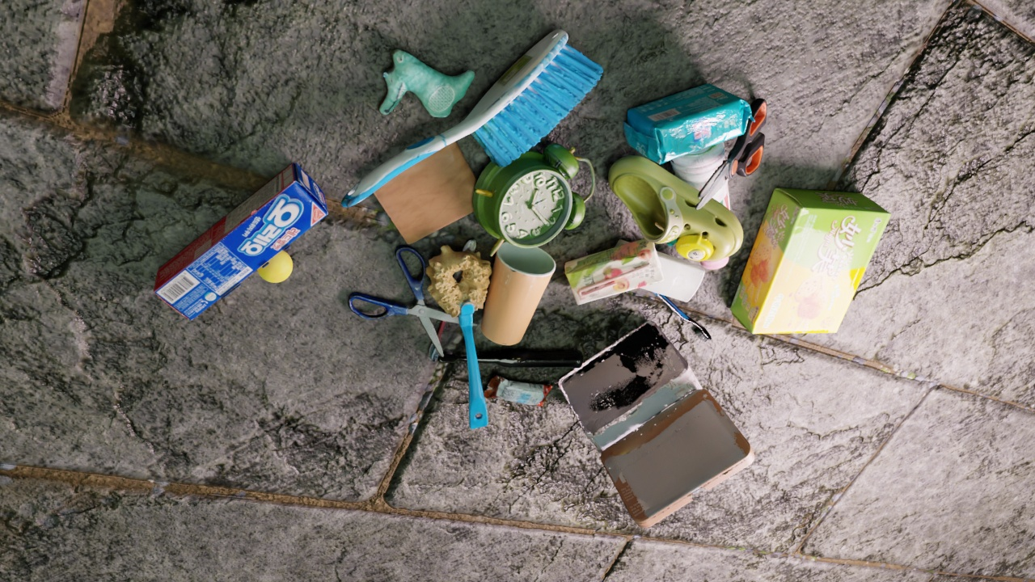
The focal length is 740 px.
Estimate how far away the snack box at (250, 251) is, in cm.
83.1
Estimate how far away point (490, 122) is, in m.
0.797
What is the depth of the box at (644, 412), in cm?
102.5
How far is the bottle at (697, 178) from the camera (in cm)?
98.1
